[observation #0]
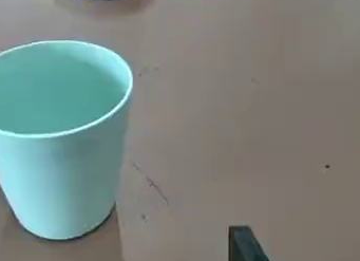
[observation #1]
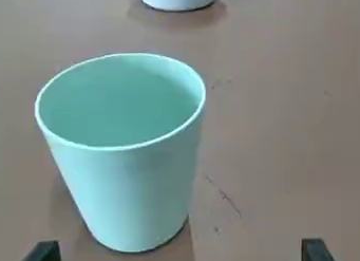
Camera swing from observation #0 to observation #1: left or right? left
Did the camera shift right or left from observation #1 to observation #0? right
